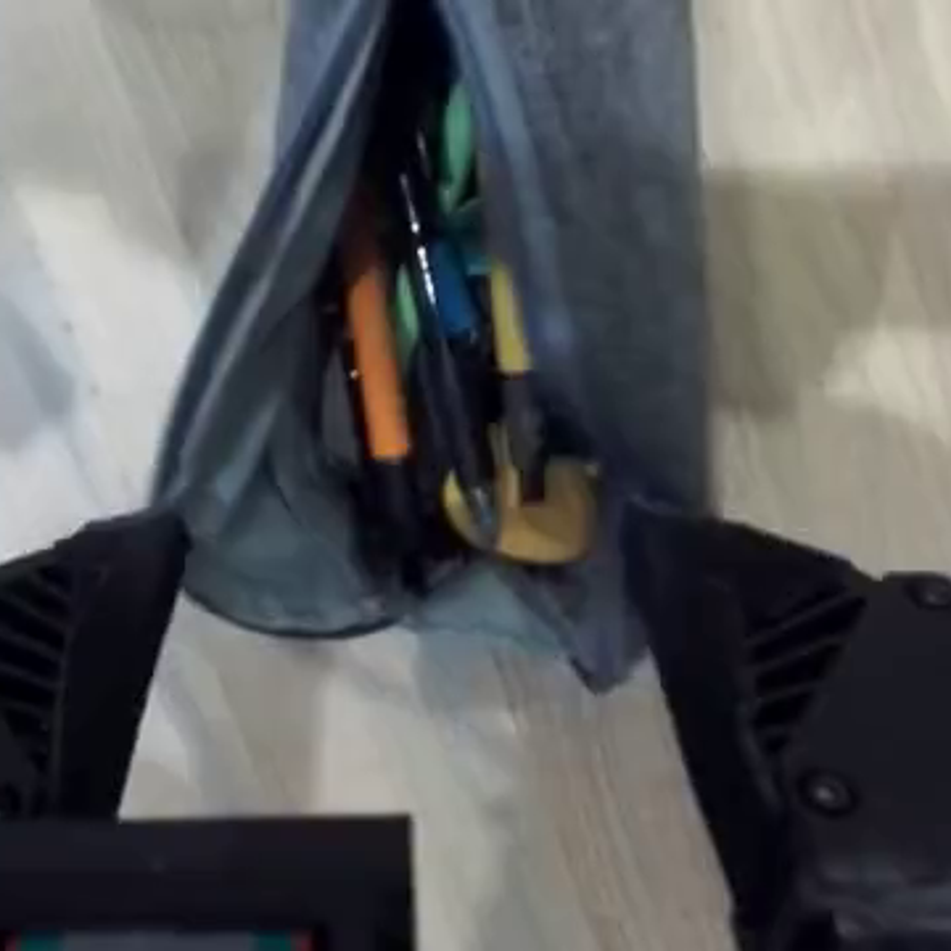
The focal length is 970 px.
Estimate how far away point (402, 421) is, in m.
0.237
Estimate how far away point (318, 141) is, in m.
0.208
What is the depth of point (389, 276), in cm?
23.1
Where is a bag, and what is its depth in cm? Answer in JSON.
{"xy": [577, 70], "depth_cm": 18.0}
